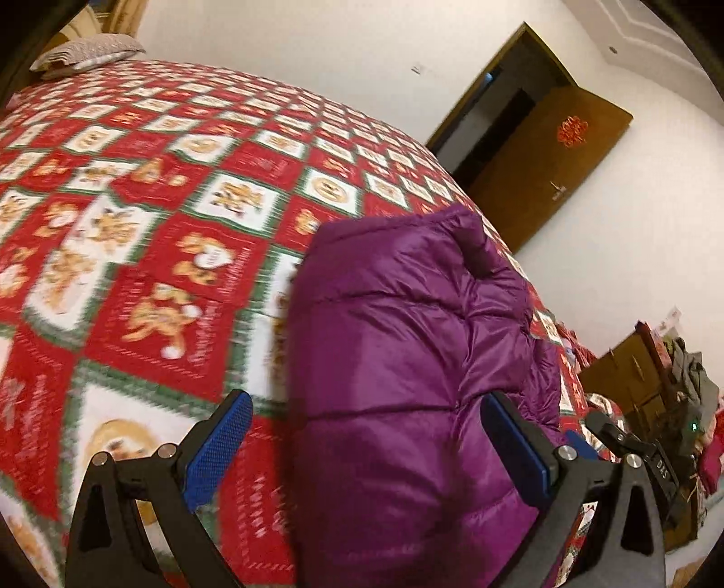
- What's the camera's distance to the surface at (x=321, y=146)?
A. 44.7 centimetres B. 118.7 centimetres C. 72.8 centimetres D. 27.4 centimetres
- A. 44.7 centimetres
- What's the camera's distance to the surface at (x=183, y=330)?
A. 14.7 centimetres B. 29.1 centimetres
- A. 14.7 centimetres
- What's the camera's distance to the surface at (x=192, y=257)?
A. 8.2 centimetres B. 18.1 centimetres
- B. 18.1 centimetres
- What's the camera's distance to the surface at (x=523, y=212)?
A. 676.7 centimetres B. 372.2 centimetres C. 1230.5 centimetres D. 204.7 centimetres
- D. 204.7 centimetres
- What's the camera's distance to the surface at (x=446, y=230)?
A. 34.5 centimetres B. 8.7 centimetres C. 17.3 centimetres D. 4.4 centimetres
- C. 17.3 centimetres
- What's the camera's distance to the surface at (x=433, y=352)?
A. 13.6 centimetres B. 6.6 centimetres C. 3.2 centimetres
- A. 13.6 centimetres
